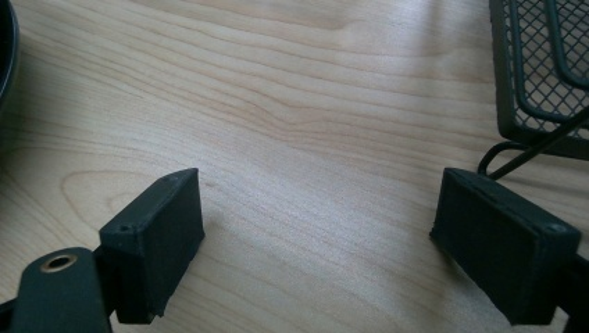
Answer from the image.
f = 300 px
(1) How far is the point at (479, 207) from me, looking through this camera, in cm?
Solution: 7.0 centimetres.
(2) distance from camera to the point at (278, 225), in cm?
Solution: 10.2 centimetres.
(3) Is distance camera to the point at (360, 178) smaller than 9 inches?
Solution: Yes.
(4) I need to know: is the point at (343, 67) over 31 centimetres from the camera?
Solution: No.
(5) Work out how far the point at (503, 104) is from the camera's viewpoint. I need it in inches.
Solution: 3.5 inches.
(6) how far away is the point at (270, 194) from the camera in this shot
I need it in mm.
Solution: 108 millimetres.
